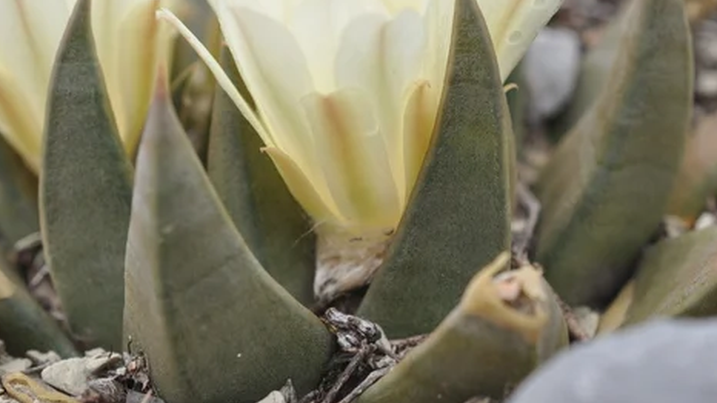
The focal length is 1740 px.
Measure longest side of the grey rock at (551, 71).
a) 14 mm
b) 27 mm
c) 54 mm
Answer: a)
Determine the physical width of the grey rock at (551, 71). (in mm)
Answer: 8 mm
